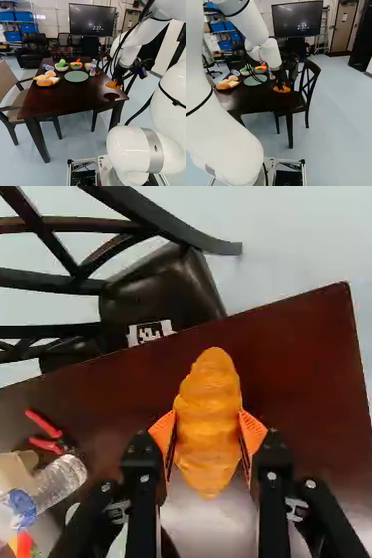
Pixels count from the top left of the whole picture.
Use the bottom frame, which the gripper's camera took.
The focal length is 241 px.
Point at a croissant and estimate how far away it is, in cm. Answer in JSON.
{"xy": [209, 396], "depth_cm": 17.3}
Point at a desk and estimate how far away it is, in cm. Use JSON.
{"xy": [308, 363], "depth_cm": 21.1}
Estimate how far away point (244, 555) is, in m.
0.326
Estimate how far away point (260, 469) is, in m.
0.131
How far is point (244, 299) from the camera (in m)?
0.878
